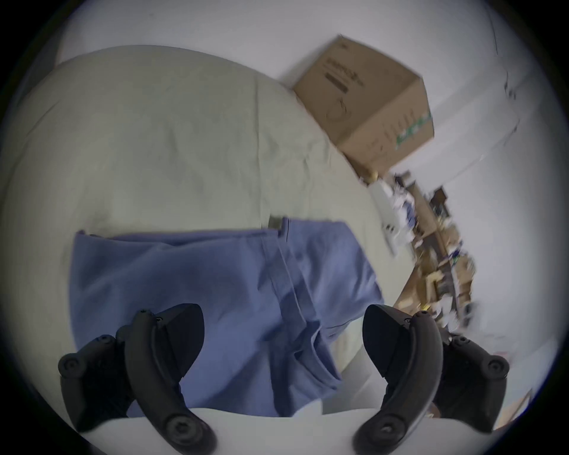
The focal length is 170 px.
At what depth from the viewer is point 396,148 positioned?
0.706 m

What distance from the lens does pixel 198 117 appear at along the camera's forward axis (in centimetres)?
22.3

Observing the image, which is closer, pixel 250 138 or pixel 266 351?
pixel 266 351

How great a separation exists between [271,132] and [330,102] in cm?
53.4

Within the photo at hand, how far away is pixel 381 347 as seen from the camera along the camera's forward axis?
0.209 ft

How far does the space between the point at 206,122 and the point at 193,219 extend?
0.621 ft

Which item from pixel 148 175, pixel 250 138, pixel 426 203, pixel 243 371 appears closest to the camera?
pixel 243 371

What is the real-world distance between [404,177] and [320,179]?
256.5cm

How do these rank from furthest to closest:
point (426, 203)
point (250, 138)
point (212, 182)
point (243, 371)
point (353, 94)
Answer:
1. point (426, 203)
2. point (353, 94)
3. point (250, 138)
4. point (212, 182)
5. point (243, 371)

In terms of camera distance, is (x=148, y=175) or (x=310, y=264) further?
(x=310, y=264)

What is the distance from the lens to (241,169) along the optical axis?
0.234 meters

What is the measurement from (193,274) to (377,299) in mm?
276

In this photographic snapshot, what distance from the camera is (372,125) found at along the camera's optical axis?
0.536 meters

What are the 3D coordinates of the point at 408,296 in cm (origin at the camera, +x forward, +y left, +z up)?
(92.4, -88.1, -48.2)

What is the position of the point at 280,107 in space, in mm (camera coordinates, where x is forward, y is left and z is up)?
(470, 13, 402)

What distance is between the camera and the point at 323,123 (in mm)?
671

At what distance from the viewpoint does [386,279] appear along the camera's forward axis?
0.400 metres

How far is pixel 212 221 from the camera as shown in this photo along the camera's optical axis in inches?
6.78

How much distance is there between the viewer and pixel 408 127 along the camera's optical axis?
1.842 ft

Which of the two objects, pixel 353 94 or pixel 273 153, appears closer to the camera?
pixel 273 153

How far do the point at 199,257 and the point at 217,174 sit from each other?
0.374 ft

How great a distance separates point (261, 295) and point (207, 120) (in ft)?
0.945

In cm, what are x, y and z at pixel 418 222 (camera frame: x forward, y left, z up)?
(122.1, -122.1, 5.4)
